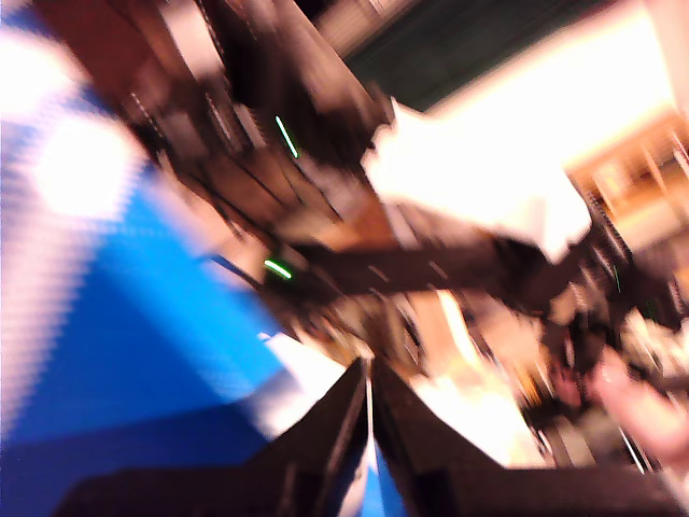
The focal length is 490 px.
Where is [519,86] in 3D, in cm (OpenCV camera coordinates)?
(76.1, -85.2, 228.9)

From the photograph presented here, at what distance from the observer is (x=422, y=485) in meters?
0.070

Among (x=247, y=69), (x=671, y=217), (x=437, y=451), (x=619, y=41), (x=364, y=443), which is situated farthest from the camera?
(x=671, y=217)

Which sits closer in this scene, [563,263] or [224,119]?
[224,119]

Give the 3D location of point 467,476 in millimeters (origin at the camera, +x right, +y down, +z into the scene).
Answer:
(13, 24, 56)

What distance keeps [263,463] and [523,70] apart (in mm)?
2498

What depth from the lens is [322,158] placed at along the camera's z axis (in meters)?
0.406

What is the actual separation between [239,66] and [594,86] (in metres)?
2.324

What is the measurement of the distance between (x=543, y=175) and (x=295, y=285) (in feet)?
0.891

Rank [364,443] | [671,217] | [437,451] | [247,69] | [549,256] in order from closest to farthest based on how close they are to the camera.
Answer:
1. [437,451]
2. [364,443]
3. [247,69]
4. [549,256]
5. [671,217]

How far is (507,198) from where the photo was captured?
45.2cm

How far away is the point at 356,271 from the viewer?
0.521m

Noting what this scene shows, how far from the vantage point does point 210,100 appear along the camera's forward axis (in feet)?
1.235

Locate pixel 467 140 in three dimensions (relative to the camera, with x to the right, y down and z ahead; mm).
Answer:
(99, -114, 434)

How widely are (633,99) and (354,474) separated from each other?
2.645m

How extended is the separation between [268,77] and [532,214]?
26.8 cm

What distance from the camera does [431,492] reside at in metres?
0.064

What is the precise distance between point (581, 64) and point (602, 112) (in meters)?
0.253

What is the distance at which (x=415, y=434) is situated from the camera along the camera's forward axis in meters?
0.089

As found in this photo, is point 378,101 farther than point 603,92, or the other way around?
point 603,92

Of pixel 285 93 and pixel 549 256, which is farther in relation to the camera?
pixel 549 256

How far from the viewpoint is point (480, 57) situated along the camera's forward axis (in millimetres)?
2238

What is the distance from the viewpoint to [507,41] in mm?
2195
